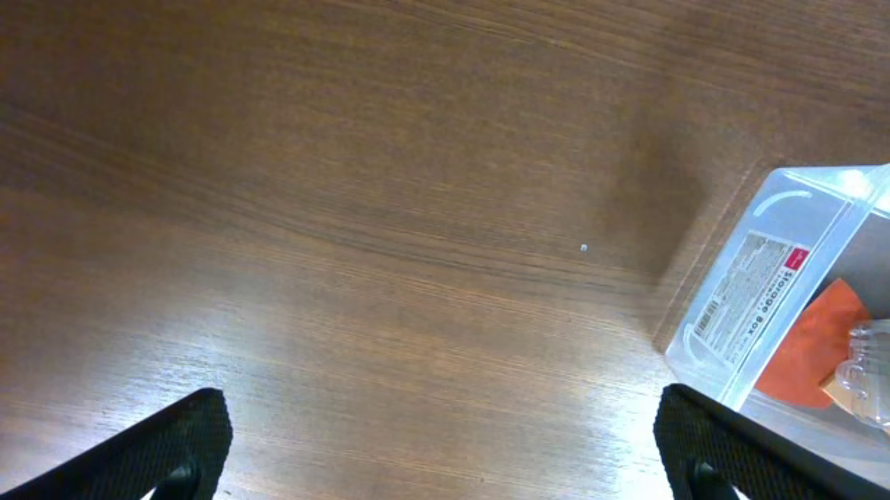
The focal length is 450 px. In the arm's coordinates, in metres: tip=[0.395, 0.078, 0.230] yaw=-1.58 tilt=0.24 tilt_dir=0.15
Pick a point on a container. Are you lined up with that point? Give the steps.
Container: at (808, 238)
Where the gripper would land: (458, 226)
Error right in the image ~ 0.193 m
Error up in the image ~ 0.010 m, after correcting for the viewing angle (in raw pixels, the point is below the landing spot)
Image right, in the arm's axes = (cos(yaw), sin(yaw)) = (cos(-1.58), sin(-1.58)) = (-0.009, -1.000)
Image up, in the arm's axes = (-sin(yaw), cos(yaw)) = (1.000, -0.009)
Move = error right * image right + error up * image up = 0.193 * (-0.009, -1.000) + 0.010 * (1.000, -0.009) = (0.008, -0.193) m
Target = tip + move = (0.395, 0.078) + (0.008, -0.193) = (0.403, -0.115) m
Length of the move = sqrt(0.008**2 + (-0.193)**2) = 0.193 m
Lined up (within 0.02 m)? 0.193 >= 0.02, so no
